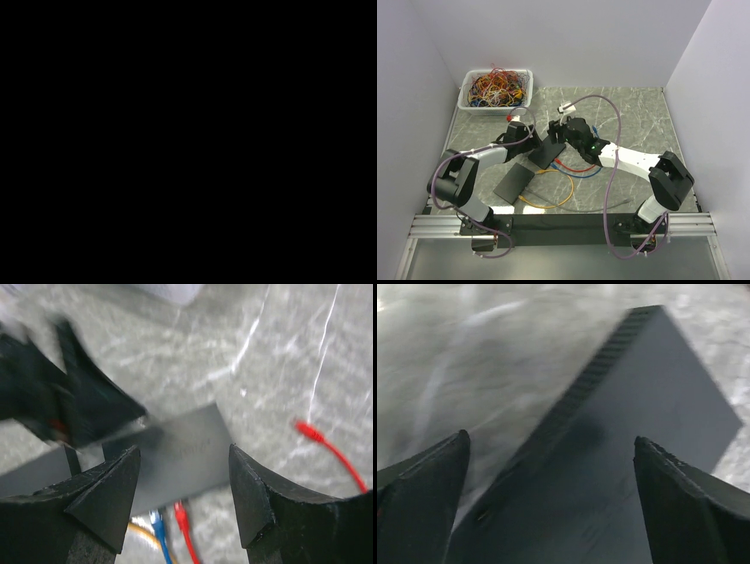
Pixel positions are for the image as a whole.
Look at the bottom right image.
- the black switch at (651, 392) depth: 16.5 cm
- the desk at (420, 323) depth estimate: 13.5 cm
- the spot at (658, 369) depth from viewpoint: 16.5 cm
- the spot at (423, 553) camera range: 10.6 cm
